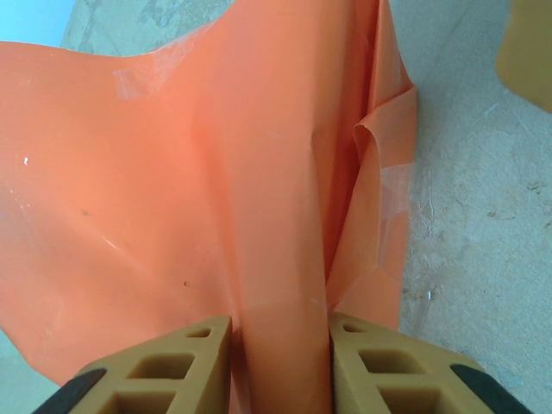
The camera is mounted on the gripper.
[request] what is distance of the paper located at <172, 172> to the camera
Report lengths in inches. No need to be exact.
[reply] approx. 4 inches
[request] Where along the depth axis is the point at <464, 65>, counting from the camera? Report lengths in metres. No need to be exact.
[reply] approx. 0.14 metres
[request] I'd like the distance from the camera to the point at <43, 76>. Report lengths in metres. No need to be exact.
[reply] approx. 0.13 metres
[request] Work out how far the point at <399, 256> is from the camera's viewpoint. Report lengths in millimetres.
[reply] approx. 136 millimetres
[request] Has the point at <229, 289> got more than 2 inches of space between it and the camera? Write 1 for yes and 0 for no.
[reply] 1
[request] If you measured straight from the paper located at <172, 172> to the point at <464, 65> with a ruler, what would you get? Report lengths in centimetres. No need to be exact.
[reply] approx. 13 centimetres
